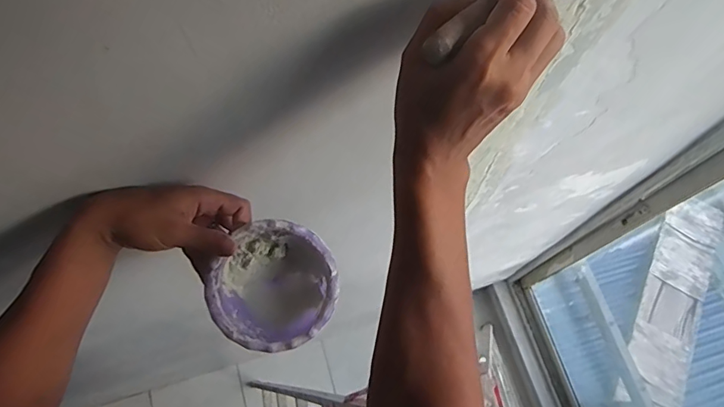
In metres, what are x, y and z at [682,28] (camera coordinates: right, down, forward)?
(0.342, -0.187, 0.504)

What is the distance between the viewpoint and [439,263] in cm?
33.7

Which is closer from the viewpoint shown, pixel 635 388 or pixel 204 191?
pixel 204 191

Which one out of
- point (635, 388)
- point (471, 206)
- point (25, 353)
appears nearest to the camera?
point (25, 353)

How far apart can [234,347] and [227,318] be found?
69.78 inches

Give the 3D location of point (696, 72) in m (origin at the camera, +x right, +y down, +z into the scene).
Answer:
(0.460, -0.180, 0.649)

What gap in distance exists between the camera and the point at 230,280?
0.50 metres

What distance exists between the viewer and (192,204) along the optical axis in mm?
449

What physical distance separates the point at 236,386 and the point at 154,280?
57.74 inches

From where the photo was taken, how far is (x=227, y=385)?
2113 millimetres

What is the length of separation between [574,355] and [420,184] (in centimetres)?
188.9

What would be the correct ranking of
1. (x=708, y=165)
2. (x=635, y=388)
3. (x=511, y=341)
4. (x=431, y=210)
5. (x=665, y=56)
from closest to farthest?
(x=431, y=210)
(x=665, y=56)
(x=708, y=165)
(x=635, y=388)
(x=511, y=341)

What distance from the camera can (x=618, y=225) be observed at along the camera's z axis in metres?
1.42

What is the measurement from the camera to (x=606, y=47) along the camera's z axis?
1.597 ft

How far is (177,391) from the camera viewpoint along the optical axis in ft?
6.75

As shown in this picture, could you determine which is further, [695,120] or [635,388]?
[635,388]

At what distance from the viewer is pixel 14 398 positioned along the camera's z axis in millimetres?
406

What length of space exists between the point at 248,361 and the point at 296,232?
1.86m

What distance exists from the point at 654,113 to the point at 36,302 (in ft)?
2.79

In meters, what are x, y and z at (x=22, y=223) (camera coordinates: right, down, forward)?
(-0.321, 0.019, 0.446)

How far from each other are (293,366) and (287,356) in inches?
2.01

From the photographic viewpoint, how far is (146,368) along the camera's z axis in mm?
1491

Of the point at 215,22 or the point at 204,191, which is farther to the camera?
the point at 204,191
